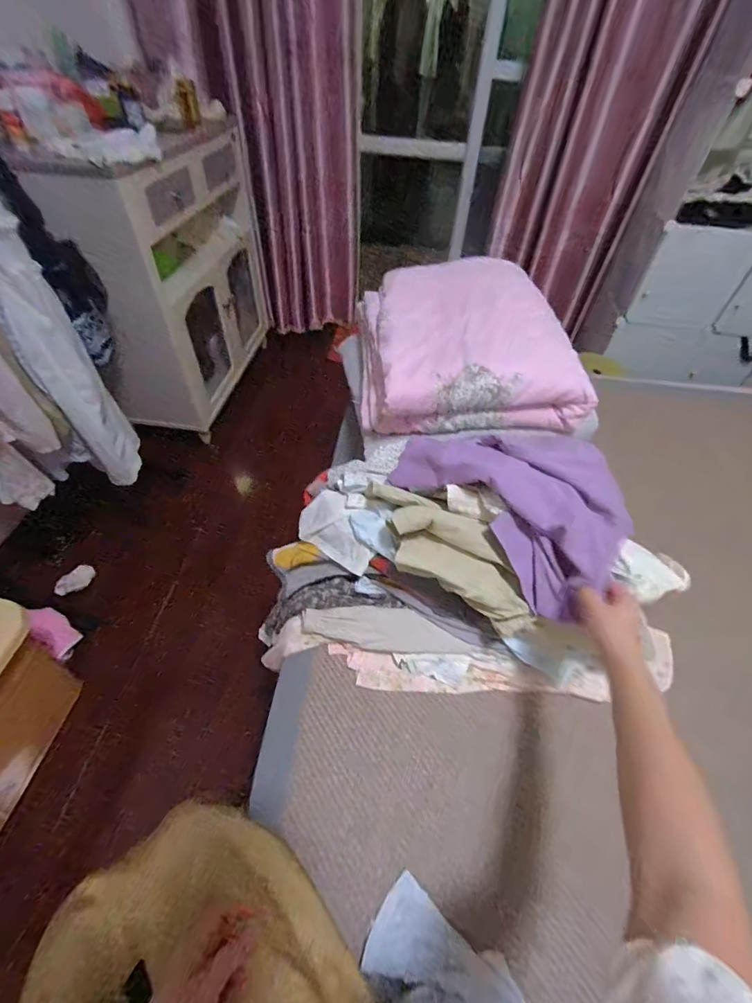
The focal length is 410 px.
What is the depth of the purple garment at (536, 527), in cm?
64.2
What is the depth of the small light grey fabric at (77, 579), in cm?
128.3
